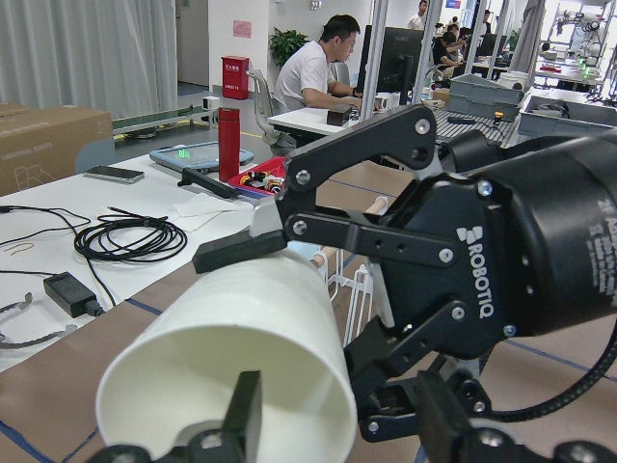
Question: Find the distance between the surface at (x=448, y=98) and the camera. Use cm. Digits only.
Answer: 245

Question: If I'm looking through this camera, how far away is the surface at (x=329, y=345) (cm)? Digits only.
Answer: 14

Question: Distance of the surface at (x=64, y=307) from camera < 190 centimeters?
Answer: yes

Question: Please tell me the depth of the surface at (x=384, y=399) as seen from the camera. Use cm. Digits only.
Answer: 21

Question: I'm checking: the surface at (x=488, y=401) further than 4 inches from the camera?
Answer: yes

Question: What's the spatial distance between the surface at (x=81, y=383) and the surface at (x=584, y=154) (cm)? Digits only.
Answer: 57

